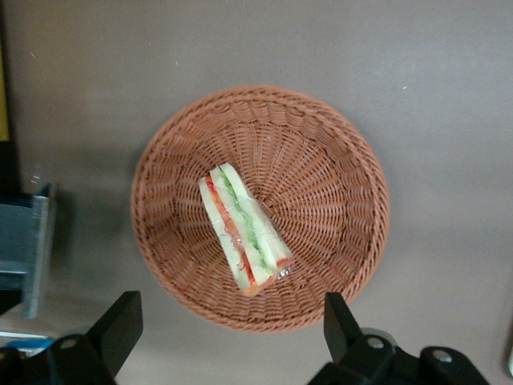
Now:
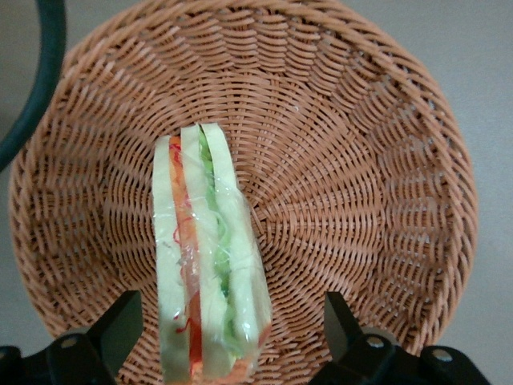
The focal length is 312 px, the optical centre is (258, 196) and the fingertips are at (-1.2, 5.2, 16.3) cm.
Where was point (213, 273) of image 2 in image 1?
[248, 241]
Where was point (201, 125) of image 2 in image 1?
[220, 166]
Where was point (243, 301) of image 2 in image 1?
[266, 250]
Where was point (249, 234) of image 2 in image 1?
[261, 218]
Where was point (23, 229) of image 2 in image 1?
[142, 232]
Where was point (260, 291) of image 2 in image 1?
[273, 243]
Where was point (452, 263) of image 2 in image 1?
[375, 236]
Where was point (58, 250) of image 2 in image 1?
[160, 240]
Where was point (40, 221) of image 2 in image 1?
[148, 226]
